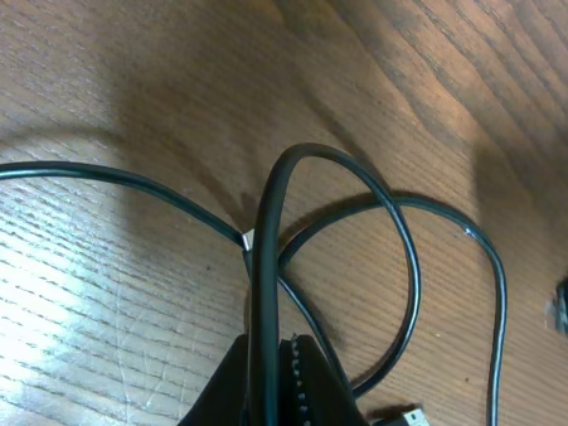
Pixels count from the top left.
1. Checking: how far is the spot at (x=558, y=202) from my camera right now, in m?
0.226
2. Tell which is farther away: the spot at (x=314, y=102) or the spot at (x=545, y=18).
spot at (x=545, y=18)
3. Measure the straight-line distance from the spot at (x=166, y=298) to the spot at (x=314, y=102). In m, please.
0.099
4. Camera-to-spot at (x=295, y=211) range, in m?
0.174
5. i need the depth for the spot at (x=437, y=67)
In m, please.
0.183
